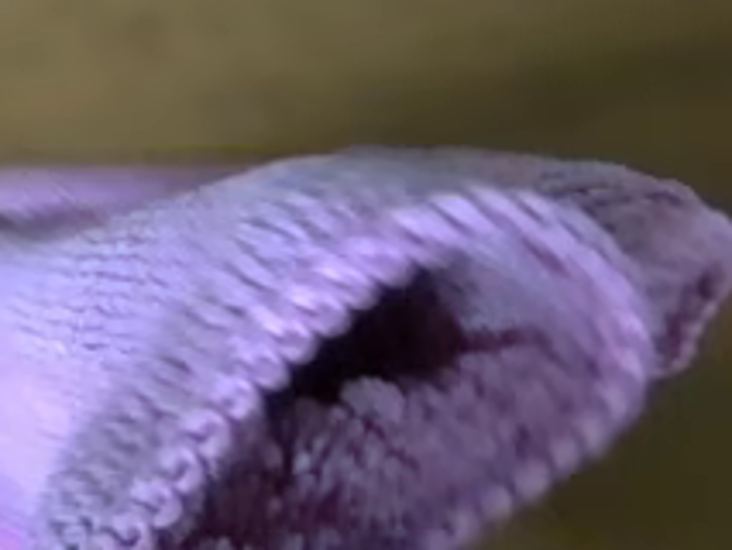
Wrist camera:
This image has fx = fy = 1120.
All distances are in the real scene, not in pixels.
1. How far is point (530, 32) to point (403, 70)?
21 mm
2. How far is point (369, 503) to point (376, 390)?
10 mm
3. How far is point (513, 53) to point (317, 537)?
115 mm
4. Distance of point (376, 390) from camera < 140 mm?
yes
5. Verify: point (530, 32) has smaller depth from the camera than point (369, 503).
no
